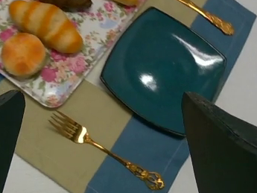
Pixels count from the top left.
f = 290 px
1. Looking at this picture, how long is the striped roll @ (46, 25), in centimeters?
About 12.9 centimeters.
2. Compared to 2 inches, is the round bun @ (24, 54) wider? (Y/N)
Y
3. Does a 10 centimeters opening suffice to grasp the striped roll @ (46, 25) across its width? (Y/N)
Y
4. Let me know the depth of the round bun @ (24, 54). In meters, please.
Roughly 0.429 meters.
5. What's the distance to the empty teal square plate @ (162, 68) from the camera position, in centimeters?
The camera is 49.5 centimeters from the empty teal square plate @ (162, 68).
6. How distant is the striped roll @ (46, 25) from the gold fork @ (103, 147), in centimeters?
That's roughly 20.7 centimeters.
